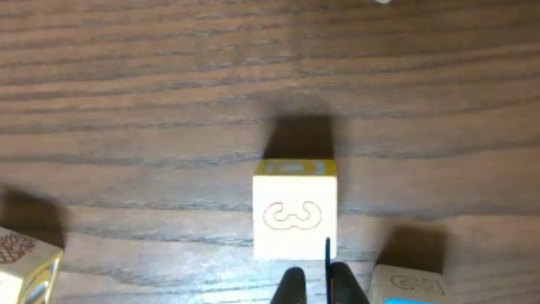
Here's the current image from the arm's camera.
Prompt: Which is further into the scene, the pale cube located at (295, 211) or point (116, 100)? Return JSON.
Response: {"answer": "point (116, 100)"}

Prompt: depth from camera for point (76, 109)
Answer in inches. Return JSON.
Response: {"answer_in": 7.6}

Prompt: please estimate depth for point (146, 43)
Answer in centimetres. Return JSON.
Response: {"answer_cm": 18.6}

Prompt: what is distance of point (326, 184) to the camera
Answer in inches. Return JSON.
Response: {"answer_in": 6.2}

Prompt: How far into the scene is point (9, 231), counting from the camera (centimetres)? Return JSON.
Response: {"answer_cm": 20.1}

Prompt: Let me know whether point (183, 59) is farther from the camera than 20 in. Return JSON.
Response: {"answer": false}

